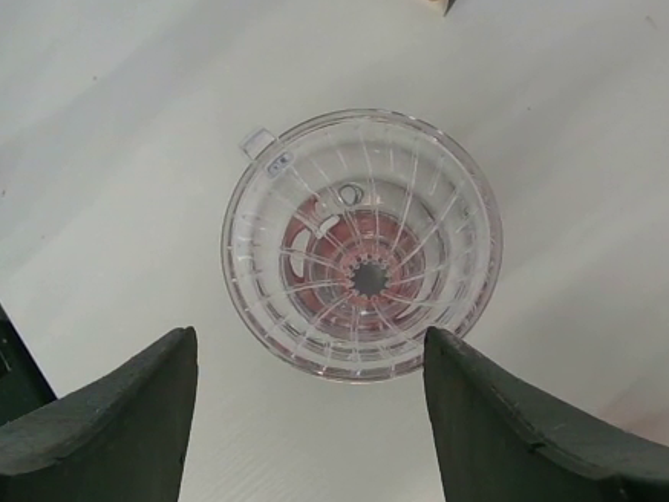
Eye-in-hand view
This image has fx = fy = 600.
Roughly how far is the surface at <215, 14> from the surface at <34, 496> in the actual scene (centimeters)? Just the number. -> 49.0
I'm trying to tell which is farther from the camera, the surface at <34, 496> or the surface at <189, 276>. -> surface at <189, 276>
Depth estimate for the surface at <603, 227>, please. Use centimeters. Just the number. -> 42.5
